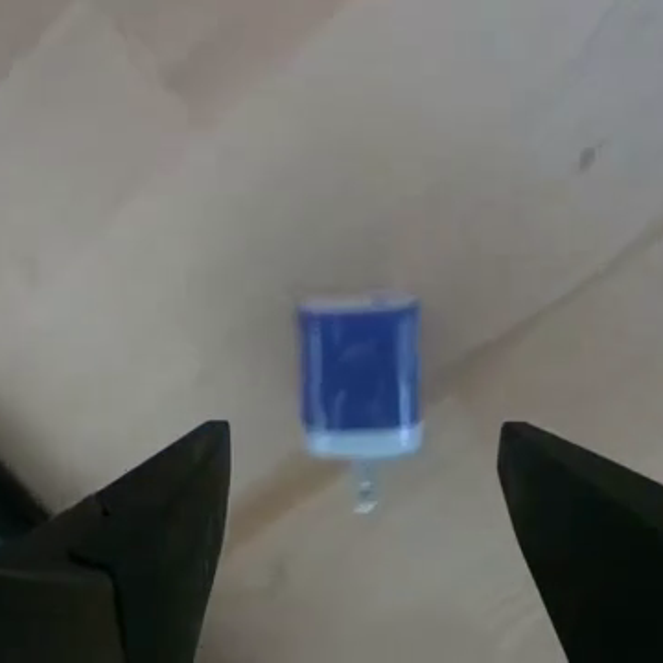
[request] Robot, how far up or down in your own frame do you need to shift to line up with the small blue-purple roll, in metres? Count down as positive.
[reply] -0.012
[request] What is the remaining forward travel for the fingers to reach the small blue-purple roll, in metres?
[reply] 0.027
